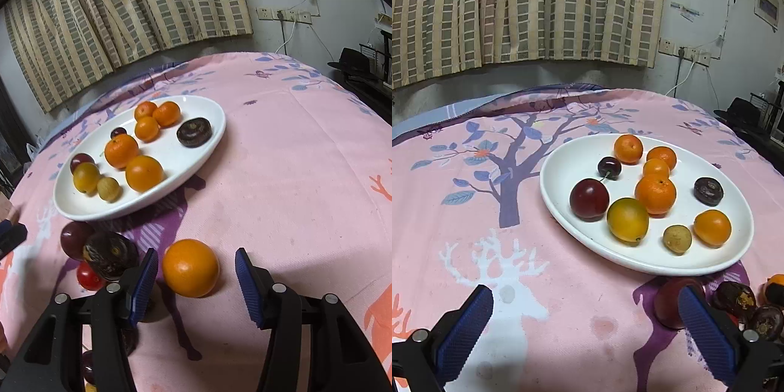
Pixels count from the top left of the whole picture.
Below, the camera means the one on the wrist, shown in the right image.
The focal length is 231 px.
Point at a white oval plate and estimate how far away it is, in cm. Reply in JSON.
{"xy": [565, 165], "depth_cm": 28.3}
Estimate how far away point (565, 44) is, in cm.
74.0
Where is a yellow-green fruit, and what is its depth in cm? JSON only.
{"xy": [627, 221], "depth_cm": 19.6}
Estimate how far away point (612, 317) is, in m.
0.167
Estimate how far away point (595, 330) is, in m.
0.161
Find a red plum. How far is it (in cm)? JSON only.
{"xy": [589, 199], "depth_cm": 21.4}
